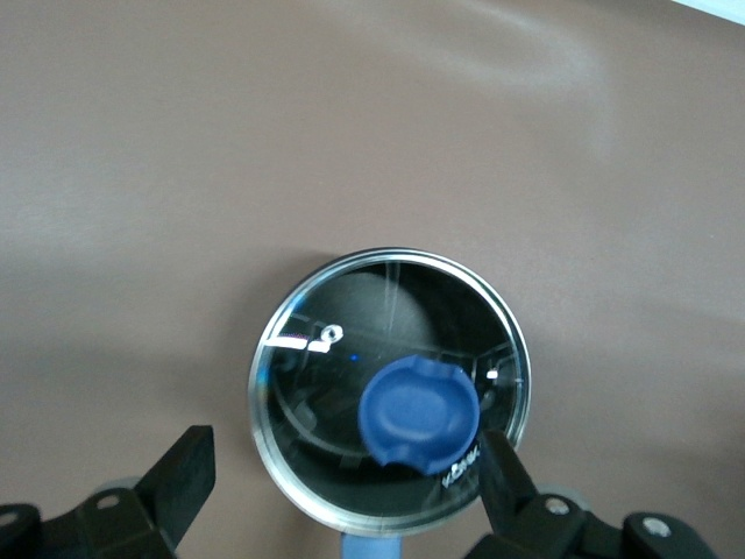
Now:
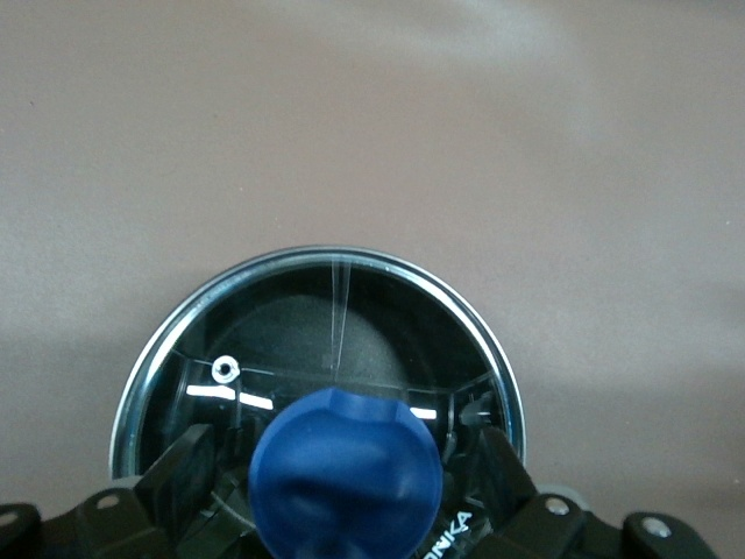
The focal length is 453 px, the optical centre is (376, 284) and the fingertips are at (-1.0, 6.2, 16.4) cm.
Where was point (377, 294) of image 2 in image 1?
[427, 279]
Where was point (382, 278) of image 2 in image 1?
[439, 274]
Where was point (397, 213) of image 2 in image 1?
[444, 210]
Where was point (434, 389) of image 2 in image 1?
[461, 353]
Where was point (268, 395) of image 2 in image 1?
[344, 350]
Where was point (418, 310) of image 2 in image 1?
[457, 295]
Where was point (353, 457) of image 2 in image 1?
[423, 400]
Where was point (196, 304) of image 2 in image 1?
[307, 286]
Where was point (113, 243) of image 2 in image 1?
[220, 222]
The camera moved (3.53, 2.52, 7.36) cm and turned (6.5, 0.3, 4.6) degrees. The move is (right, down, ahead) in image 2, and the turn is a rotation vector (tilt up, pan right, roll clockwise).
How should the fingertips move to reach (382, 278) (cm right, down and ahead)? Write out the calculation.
Same point in image 1: (439, 274)
Lens distortion: small
With the camera's turn undone = (439, 274) rotated by (-6.5, -0.3, -4.6) degrees = (438, 320)
Shift in x = 438 - 382 = 56 px
Pixels from centre = 438 - 376 = 62 px
Depth = (focal length × move right - pixels from centre × move ahead) / shift = (453 × 3.53 - 62 × 7.36) / 56 = (1599.09 - 456.32) / 56 = 1142.77 / 56 = 20.4 cm
Right of the camera = (x - centre x) × depth / focal length = (382 - 376) × 20.4 / 453 = 0.3 cm
Down from the camera = (y - centre y) × depth / focal length = (278 - 284) × 20.4 / 453 = -0.3 cm
From the fingertips = (right, down, depth) - fingertips = (0.3, -0.3, 20.4) - (-1.0, 6.2, 16.4) = (1.3, -6.5, 4.0) cm
If I closed now, would that point be between the fingertips? no
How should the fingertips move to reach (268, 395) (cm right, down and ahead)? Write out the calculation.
Same point in image 1: (344, 350)
Lens distortion: small
With the camera's turn undone = (344, 350) rotated by (-6.5, -0.3, -4.6) degrees = (348, 406)
Shift in x = 348 - 268 = 80 px
Pixels from centre = 348 - 376 = -28 px
Depth = (focal length × move right - pixels from centre × move ahead) / shift = (453 × 3.53 - (-28) × 7.36) / 80 = (1599.09 - (-206.08)) / 80 = 1805.17 / 80 = 22.6 cm
Right of the camera = (x - centre x) × depth / focal length = (268 - 376) × 22.6 / 453 = -5.4 cm
Down from the camera = (y - centre y) × depth / focal length = (395 - 284) × 22.6 / 453 = 5.5 cm
From the fingertips = (right, down, depth) - fingertips = (-5.4, 5.5, 22.6) - (-1.0, 6.2, 16.4) = (-4.4, -0.7, 6.2) cm
If I closed now, would that point be between the fingertips? no
